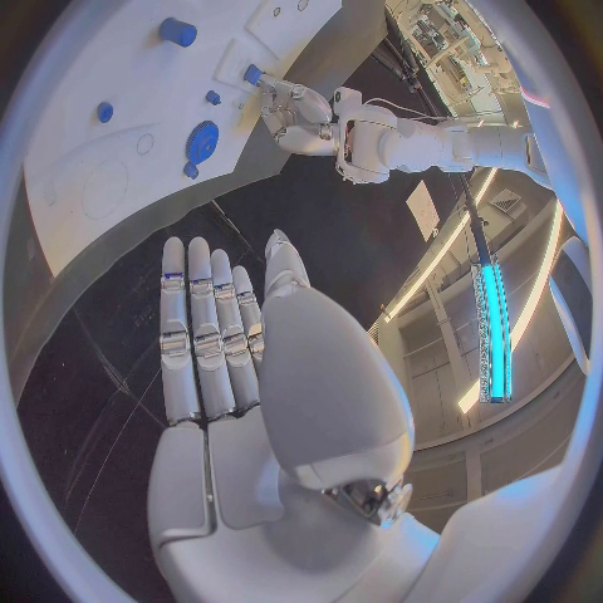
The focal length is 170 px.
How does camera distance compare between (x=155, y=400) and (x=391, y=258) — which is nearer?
(x=155, y=400)

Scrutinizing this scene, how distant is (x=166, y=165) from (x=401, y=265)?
51.42 inches

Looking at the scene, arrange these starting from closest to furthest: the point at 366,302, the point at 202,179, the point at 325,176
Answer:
1. the point at 202,179
2. the point at 325,176
3. the point at 366,302

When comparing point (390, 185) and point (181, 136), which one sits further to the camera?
point (390, 185)

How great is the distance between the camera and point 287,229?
39.05 inches

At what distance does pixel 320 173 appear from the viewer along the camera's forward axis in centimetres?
90.0

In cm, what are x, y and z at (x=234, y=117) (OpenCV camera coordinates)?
(-10.7, -25.3, 21.8)

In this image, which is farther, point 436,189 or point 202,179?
point 436,189

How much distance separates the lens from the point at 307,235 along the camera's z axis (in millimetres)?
1015

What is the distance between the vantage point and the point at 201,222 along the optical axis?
0.811m

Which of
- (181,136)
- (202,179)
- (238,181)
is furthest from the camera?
(238,181)

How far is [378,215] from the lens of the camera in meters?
0.985

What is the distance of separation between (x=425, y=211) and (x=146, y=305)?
168.3cm

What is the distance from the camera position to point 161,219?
8.99 inches

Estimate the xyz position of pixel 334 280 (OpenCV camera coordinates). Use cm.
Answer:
(25.5, -10.1, 110.4)

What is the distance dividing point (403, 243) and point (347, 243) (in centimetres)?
43.2

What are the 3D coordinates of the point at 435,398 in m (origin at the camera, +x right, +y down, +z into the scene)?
(2.222, 1.268, 1.998)

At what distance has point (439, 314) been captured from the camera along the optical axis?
2037 mm

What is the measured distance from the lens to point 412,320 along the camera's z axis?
2.882 metres

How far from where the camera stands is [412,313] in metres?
2.952

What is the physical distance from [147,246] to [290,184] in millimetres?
801

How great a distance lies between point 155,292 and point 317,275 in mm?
900

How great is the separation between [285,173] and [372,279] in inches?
31.01
